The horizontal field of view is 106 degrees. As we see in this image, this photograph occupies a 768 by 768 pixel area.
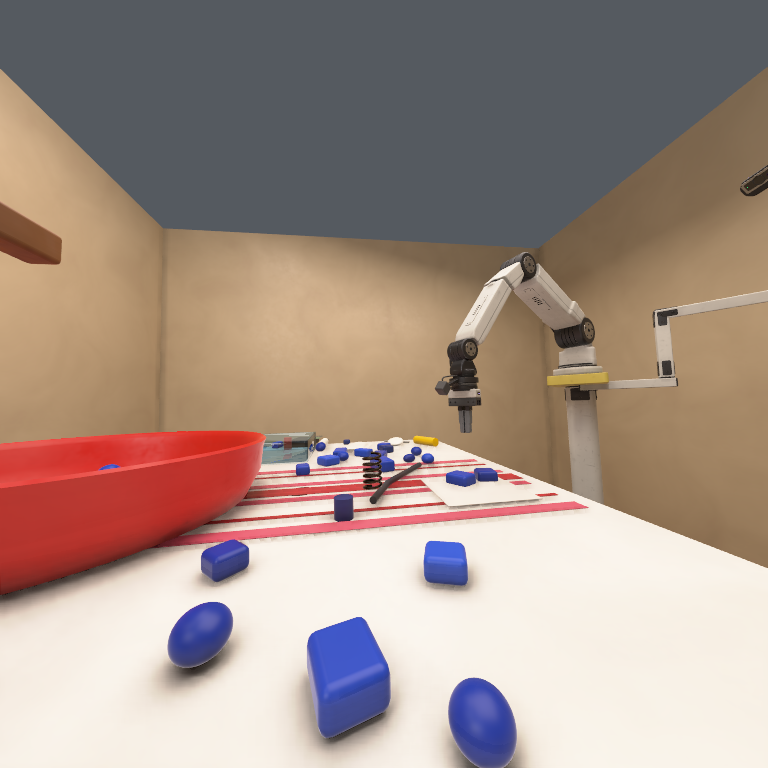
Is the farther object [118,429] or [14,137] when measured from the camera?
[118,429]

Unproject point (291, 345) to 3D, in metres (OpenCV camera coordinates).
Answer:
(-0.744, -0.310, 2.321)

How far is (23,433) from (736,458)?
126.91 inches

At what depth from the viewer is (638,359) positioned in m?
1.814

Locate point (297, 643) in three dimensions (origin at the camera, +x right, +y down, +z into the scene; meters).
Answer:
(-0.076, 0.227, 0.252)

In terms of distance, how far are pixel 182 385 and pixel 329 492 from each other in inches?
81.70

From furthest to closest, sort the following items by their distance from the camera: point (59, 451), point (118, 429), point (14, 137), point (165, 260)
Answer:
point (165, 260), point (118, 429), point (14, 137), point (59, 451)

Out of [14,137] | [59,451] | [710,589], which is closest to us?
[710,589]

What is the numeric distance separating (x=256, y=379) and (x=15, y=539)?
205.1 cm

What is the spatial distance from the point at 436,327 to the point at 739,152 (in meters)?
1.770

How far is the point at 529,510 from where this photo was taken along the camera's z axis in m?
0.528

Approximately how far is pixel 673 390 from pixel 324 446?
1942 millimetres

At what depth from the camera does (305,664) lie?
0.232 metres

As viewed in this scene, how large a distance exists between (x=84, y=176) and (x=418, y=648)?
2.495m

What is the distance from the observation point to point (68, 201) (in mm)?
1460

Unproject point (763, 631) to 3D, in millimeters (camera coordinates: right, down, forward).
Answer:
(330, 215, 251)

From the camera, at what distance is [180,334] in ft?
7.242

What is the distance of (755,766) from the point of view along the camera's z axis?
161 millimetres

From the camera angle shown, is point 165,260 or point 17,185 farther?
point 165,260

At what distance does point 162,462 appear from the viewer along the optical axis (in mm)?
412

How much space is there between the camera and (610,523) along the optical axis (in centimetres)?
47.2

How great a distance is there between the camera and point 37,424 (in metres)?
1.290

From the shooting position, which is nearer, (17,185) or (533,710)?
(533,710)
